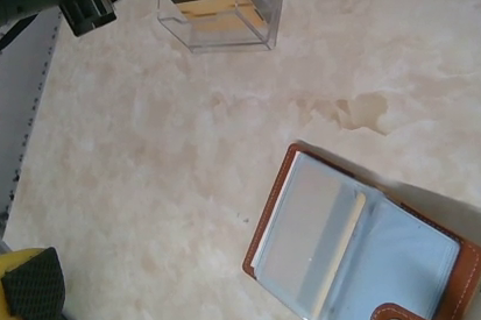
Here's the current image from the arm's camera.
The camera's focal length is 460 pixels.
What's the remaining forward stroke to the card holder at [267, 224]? About 19.4 centimeters, forward only.
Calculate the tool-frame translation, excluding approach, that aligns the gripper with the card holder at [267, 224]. Move 1.1 centimeters left and 15.7 centimeters down.
